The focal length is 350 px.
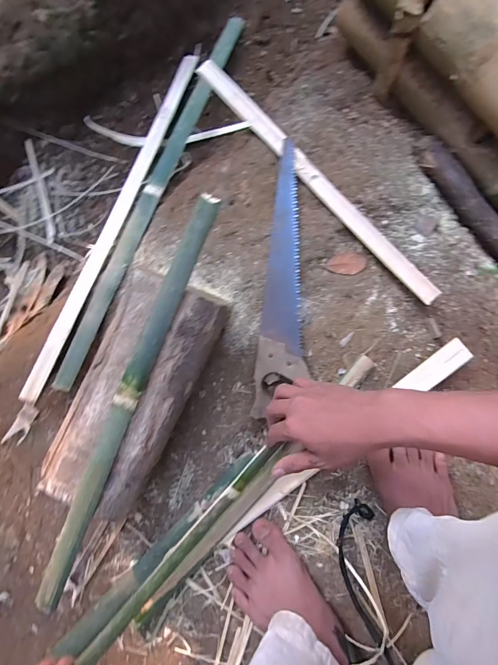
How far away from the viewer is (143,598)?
1.343ft

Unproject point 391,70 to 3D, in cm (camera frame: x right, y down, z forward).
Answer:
(18.8, -34.6, 46.4)

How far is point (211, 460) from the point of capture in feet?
1.661

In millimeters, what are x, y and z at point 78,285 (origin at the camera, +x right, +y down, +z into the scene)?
(-263, -72, 541)

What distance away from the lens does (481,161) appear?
0.461m

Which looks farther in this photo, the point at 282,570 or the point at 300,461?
the point at 282,570

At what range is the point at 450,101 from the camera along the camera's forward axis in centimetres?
45.3

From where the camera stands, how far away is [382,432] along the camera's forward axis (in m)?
0.327

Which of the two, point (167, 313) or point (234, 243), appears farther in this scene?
point (234, 243)

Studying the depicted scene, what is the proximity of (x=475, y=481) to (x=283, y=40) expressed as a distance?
814mm

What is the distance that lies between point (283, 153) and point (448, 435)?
427mm

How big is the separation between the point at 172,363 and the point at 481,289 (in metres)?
0.445

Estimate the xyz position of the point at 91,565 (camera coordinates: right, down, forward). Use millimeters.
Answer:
(-231, 341, 515)

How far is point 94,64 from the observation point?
1.957ft

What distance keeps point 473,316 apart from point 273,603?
47.7cm

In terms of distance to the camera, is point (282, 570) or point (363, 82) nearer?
point (282, 570)

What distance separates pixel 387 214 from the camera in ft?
1.706

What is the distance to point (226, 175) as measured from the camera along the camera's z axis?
540 millimetres

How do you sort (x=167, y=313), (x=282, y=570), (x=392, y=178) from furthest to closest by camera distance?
1. (x=392, y=178)
2. (x=282, y=570)
3. (x=167, y=313)

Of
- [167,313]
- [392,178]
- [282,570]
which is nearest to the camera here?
[167,313]

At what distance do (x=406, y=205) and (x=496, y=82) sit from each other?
16.3 centimetres

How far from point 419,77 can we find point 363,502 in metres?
0.573

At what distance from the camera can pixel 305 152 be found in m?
0.526
